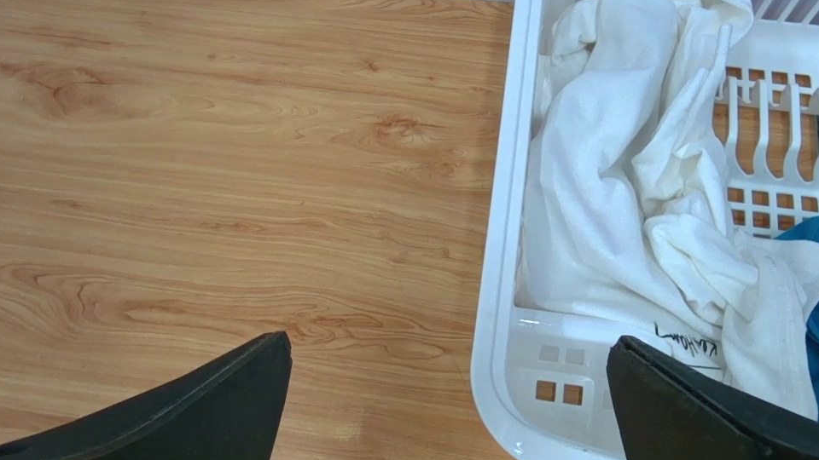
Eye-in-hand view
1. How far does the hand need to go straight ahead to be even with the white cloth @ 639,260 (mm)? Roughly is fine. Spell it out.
one hundred thirty-four millimetres
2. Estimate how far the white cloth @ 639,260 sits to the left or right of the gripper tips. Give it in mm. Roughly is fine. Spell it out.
right by one hundred thirteen millimetres
